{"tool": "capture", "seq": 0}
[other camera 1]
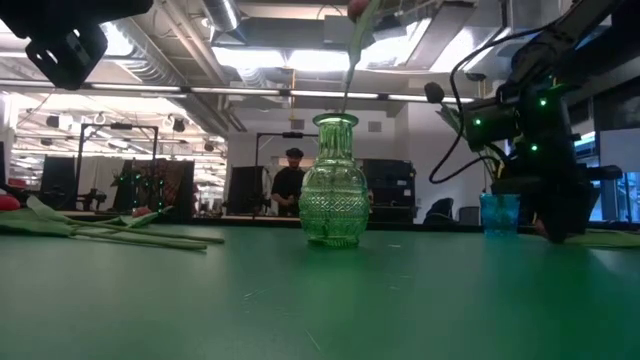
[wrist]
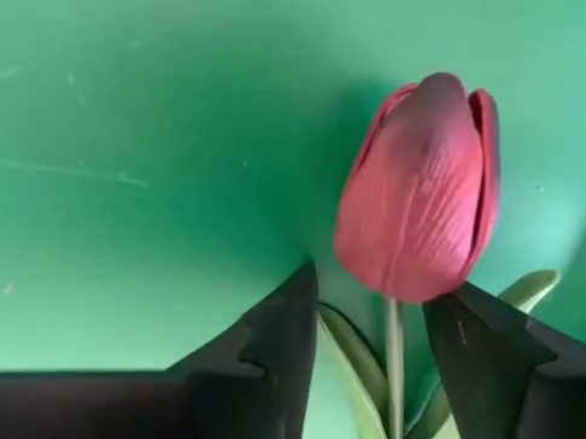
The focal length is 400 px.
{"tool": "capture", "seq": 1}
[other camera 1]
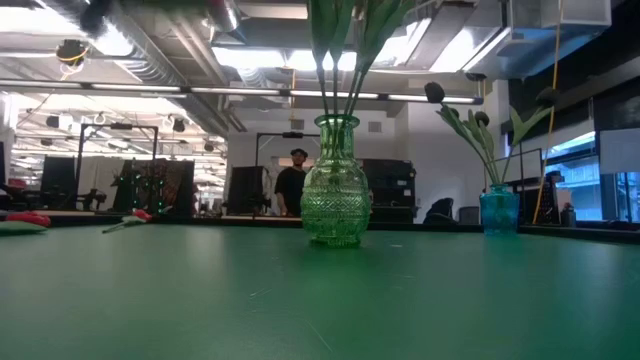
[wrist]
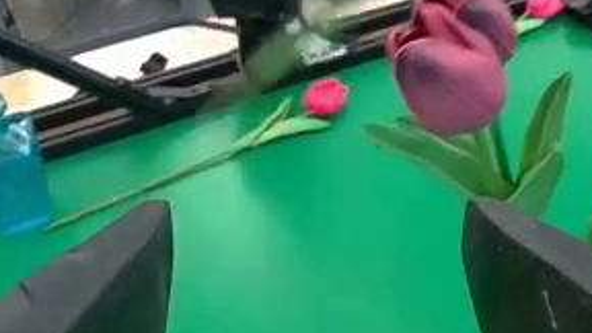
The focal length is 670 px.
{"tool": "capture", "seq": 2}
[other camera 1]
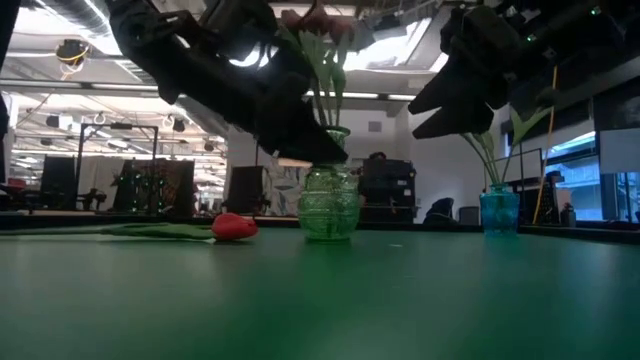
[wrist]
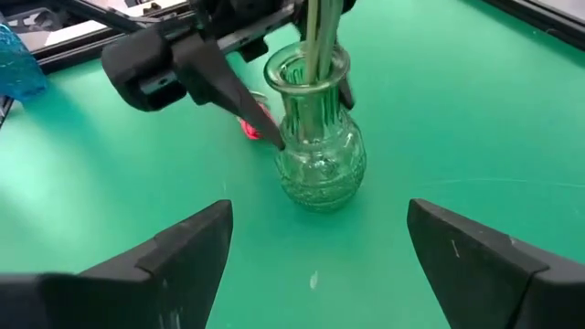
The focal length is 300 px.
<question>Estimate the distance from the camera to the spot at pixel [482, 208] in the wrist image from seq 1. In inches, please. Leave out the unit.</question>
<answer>4.1</answer>
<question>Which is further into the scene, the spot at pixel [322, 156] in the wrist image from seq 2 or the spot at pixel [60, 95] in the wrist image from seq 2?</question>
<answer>spot at pixel [60, 95] in the wrist image from seq 2</answer>
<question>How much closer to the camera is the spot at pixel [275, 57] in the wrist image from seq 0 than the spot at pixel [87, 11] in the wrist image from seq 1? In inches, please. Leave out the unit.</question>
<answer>92.2</answer>
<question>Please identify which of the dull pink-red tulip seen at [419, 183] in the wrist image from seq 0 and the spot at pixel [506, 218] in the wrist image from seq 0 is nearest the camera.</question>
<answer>dull pink-red tulip seen at [419, 183] in the wrist image from seq 0</answer>
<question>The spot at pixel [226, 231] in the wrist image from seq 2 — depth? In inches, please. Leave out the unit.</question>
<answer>3.9</answer>
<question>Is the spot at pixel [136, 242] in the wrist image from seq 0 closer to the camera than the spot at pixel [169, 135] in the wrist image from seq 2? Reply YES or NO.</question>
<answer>YES</answer>
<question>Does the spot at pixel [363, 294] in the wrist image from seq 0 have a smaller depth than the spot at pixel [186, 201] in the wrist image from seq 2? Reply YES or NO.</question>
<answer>YES</answer>
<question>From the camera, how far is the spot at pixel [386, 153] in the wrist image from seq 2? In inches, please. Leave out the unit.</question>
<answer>11.2</answer>
